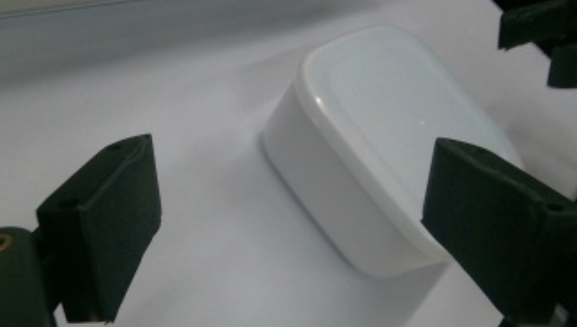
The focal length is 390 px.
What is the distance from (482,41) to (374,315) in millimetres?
364

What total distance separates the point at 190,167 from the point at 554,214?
0.164m

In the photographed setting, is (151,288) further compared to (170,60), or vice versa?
(170,60)

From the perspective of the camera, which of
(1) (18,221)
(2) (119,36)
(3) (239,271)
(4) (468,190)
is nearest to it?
(4) (468,190)

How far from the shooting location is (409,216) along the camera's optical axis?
16.8 centimetres

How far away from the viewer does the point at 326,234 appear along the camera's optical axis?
22.0 cm

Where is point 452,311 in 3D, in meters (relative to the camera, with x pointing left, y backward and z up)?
(-0.099, -0.235, -0.090)

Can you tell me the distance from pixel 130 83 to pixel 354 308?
17.4cm

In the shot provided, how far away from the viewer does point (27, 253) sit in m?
0.064

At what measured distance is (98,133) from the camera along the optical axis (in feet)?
0.613

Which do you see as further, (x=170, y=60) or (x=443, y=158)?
(x=170, y=60)

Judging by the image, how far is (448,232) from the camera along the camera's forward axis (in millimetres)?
96

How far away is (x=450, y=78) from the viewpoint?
0.238 m

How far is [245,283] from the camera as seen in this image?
0.184 metres

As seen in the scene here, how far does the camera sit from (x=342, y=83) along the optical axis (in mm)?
189

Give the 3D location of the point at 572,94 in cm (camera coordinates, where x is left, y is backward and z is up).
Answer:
(-34.4, -48.4, 8.4)

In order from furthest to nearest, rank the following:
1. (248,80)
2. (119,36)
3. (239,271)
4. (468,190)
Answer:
1. (248,80)
2. (119,36)
3. (239,271)
4. (468,190)

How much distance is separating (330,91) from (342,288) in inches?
4.16

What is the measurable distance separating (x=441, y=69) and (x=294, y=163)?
0.109 meters

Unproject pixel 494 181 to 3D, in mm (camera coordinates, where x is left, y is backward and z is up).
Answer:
(-44, -84, -4)

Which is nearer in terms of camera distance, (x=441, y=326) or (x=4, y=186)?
(x=4, y=186)

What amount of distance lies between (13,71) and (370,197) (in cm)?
18.4

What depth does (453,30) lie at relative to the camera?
16.82 inches
